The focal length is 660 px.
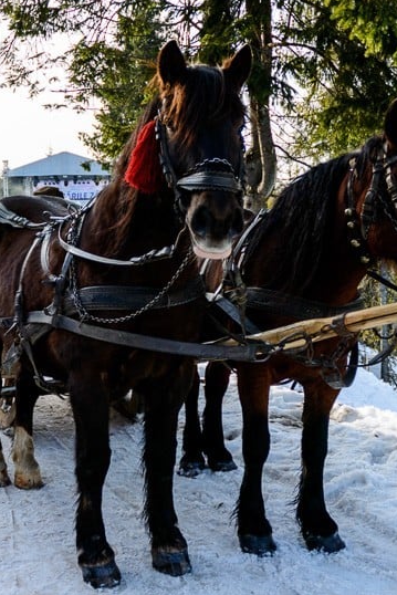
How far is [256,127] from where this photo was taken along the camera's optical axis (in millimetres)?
8710

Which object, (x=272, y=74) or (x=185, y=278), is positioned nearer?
(x=185, y=278)

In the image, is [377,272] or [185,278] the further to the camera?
[377,272]

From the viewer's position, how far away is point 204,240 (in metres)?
2.70

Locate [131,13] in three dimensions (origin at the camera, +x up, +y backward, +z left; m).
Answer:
(3.62, -8.19, 0.86)

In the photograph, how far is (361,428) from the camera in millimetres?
6263

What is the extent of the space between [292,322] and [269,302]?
172mm

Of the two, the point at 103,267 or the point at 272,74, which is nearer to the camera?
the point at 103,267

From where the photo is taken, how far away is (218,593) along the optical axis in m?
3.45

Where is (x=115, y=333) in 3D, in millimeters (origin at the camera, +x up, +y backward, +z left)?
(-176, -3309, 414)

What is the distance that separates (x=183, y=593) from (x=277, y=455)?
2324mm

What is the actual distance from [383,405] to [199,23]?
5296 millimetres

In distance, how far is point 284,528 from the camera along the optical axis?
427cm

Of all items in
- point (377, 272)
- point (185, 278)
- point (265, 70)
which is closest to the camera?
point (185, 278)

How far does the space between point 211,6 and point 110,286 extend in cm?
545

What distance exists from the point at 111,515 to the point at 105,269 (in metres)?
1.79

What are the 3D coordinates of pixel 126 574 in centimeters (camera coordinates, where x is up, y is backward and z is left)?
(-144, -359, 38)

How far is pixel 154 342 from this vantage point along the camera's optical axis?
3.31 metres

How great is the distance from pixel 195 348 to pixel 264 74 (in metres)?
5.04

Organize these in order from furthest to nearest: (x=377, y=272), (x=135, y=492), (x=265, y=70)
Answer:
(x=265, y=70) → (x=135, y=492) → (x=377, y=272)

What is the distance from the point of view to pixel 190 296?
11.1 feet

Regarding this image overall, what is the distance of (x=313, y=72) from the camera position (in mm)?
7907

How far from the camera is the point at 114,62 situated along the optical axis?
26.5 feet
